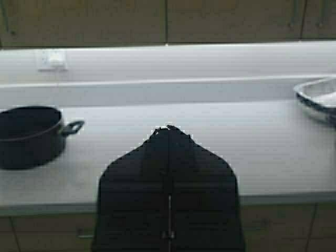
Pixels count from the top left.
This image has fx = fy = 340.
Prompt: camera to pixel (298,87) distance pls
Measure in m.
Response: 1.153 metres.

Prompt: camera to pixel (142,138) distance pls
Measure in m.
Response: 0.960 metres.

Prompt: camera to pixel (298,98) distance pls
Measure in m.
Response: 1.128 metres.

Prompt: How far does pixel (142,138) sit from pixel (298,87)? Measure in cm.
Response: Around 56.9 centimetres, point to point.

